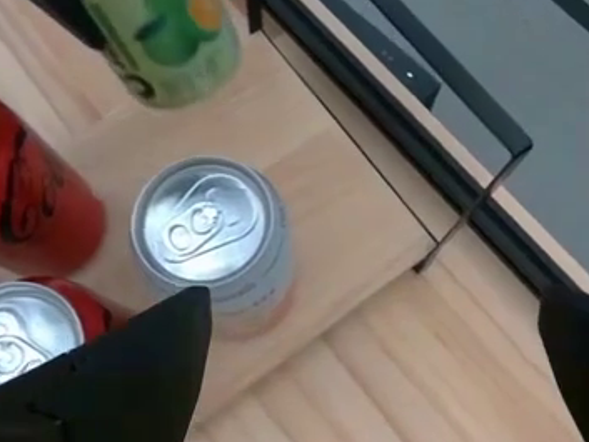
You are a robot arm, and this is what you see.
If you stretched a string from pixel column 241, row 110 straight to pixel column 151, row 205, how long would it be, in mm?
Around 166 millimetres.

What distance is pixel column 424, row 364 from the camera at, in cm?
That's 35.2 centimetres.

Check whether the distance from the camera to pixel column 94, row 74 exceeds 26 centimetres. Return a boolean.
true

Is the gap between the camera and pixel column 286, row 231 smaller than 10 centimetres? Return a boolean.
false

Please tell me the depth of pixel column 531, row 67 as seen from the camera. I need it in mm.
Its depth is about 1394 millimetres.

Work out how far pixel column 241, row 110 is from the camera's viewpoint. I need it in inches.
Estimated at 14.6 inches.

